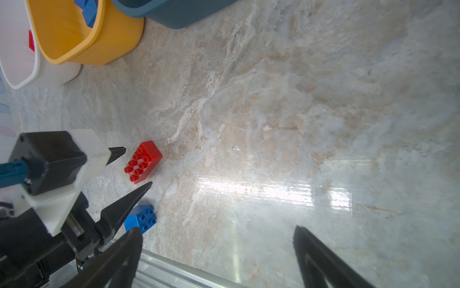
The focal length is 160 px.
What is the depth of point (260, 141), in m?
0.181
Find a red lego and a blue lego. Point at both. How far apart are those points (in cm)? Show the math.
Red lego: at (147, 156), depth ≈ 23.5 cm
Blue lego: at (141, 218), depth ≈ 25.9 cm
Difference across the image ≈ 9.7 cm
Depth difference = 25.9 - 23.5 = 2.4 cm
Straight-line distance = √(difference across the image² + depth difference²) = √(9.7² + 2.4²) = 10.0 cm
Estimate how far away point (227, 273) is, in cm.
23.2
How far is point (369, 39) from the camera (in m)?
0.130
